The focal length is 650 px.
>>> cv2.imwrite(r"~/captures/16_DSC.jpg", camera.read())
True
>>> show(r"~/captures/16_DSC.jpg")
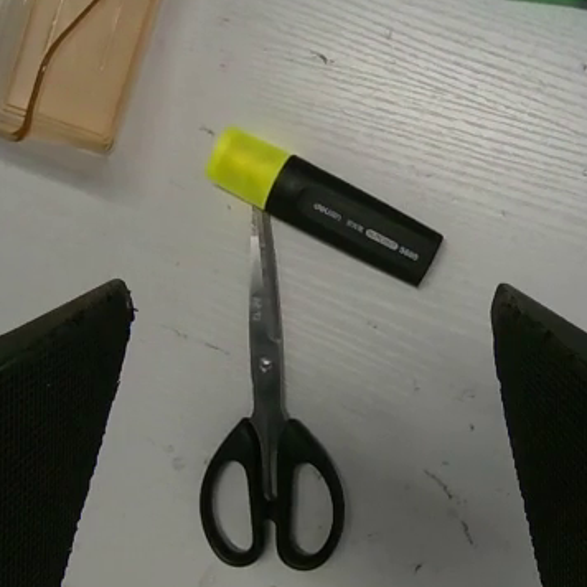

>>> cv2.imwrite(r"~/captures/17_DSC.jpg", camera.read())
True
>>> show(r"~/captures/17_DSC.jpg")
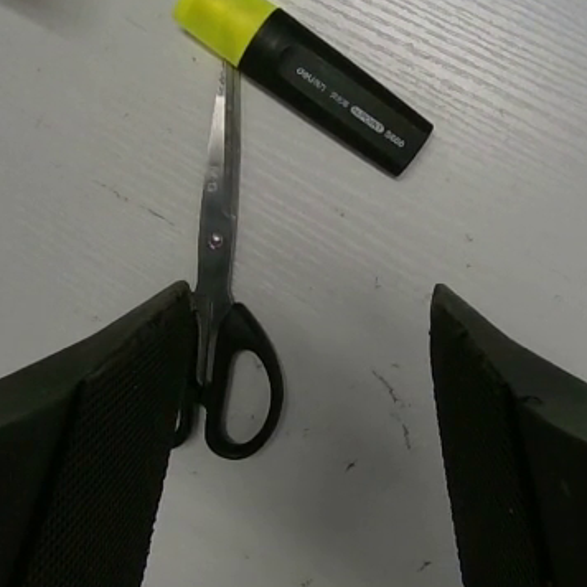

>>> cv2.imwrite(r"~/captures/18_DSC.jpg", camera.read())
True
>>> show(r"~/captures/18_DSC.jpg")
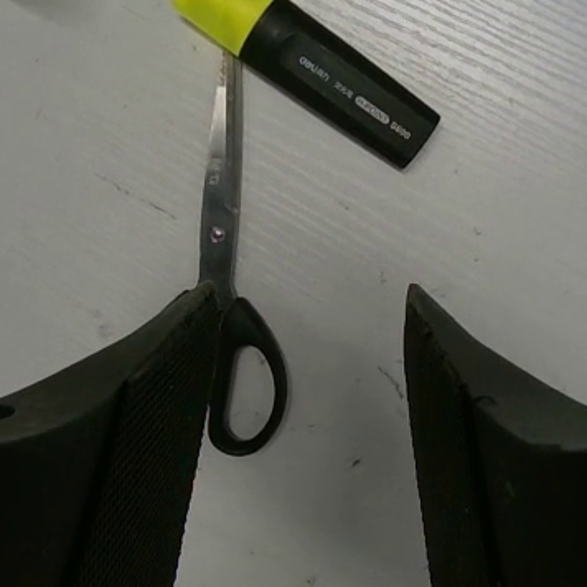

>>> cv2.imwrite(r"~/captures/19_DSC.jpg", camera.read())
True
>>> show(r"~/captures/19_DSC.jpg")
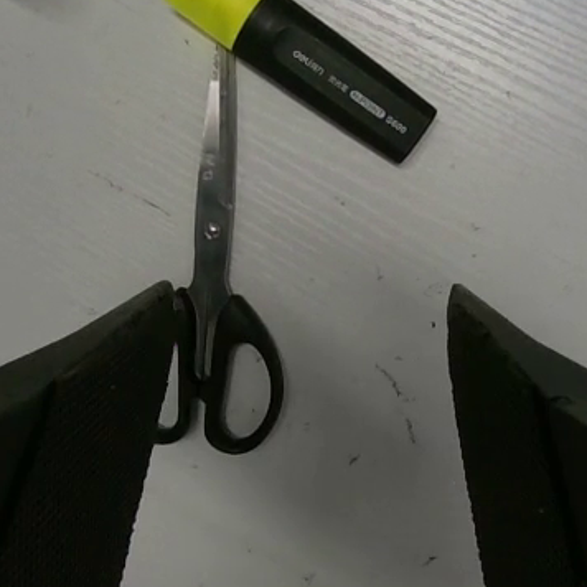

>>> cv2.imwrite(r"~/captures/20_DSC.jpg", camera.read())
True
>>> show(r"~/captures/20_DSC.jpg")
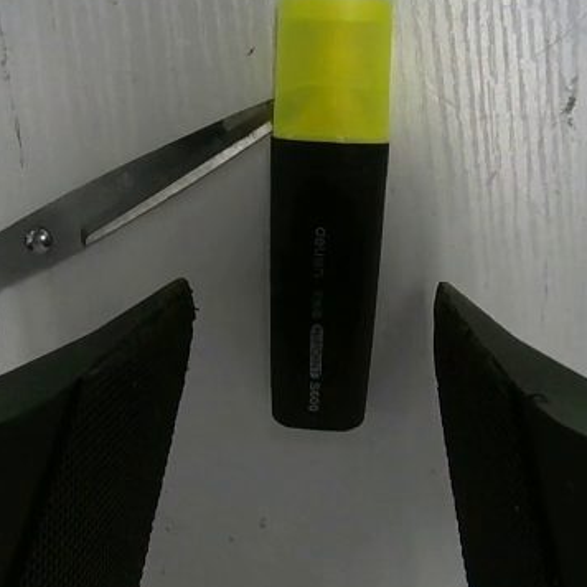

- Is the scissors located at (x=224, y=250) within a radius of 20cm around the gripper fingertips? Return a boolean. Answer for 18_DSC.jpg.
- True
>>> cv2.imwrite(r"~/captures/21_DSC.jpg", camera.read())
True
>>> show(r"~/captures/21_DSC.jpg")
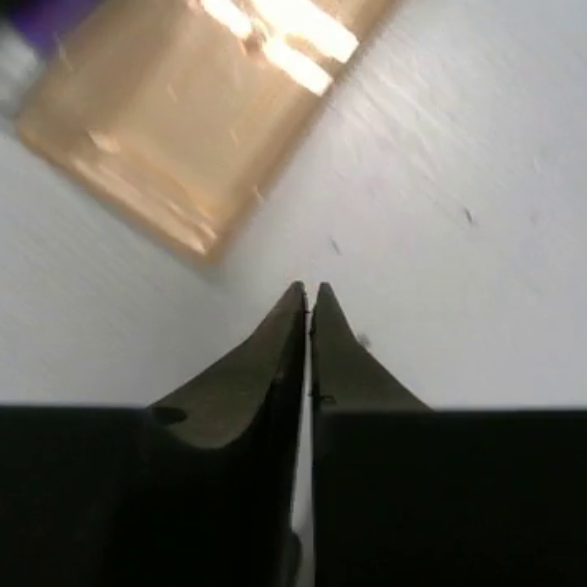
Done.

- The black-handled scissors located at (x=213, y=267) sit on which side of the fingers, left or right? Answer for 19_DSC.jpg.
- That's left.
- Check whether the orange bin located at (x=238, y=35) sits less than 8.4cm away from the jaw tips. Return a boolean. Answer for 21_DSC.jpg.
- False
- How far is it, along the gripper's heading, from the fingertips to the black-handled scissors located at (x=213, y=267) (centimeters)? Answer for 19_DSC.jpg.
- It's 6cm.
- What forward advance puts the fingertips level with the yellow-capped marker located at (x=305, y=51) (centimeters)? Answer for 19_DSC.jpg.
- I'd say 11cm.
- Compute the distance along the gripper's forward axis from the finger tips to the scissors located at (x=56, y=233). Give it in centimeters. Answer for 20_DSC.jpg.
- I'd say 2cm.
